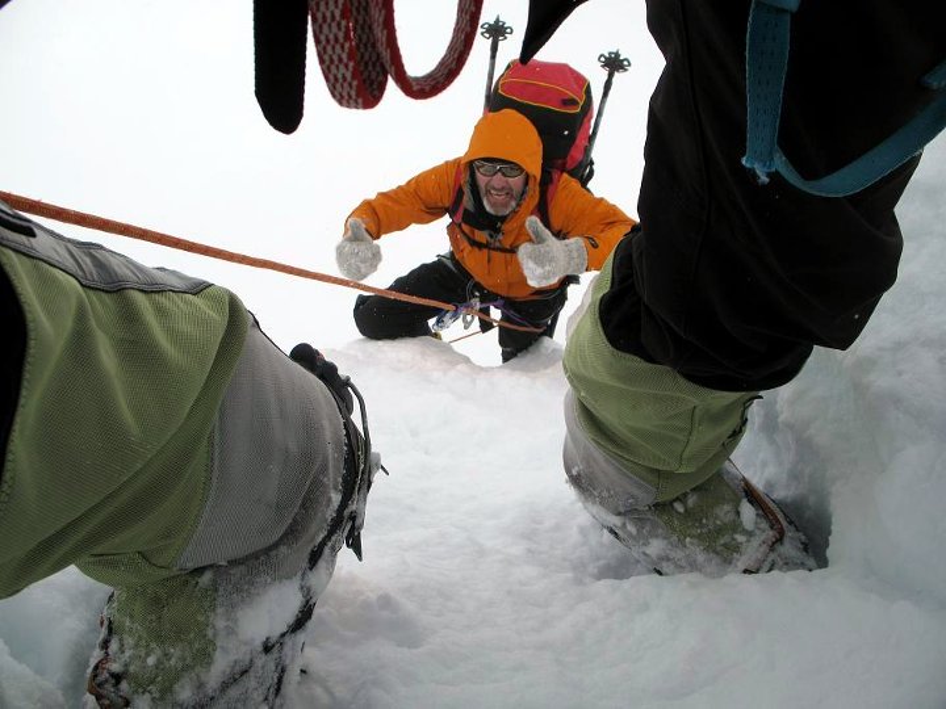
- what is distance of the climber in orange jacket near (486, 238) to the camera
A rough figure will do.
- About 7 feet.
- Checking: how far is the black pants near (453, 293) from my camera right now? A rough figure will do.
- About 8 feet.
- Which one is more in the foreground, the orange hooded jacket near (513, 235) or pixel (653, 511)?
- Pixel (653, 511).
- What's the camera's distance to pixel (693, 561)? A rough figure will do.
- About 3 feet.
- Between pixel (798, 155) and pixel (485, 176), how much farther out is the latter? A rough figure will do.
- About 4 feet.
